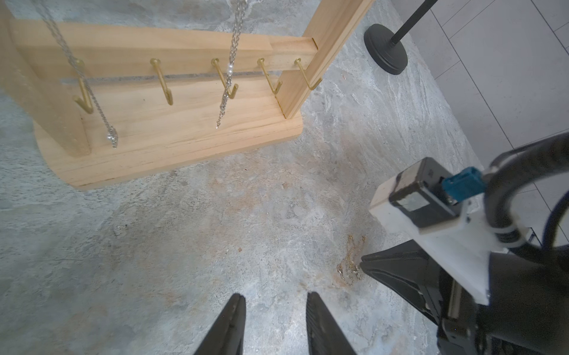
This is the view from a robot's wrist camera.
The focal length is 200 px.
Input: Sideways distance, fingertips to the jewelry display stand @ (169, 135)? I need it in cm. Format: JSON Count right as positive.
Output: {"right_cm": -10.2}
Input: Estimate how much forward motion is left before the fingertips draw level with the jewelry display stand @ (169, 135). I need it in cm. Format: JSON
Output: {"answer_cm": 12.8}
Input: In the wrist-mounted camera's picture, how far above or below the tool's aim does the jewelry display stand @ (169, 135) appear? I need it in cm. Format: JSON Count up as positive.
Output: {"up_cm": 4.3}
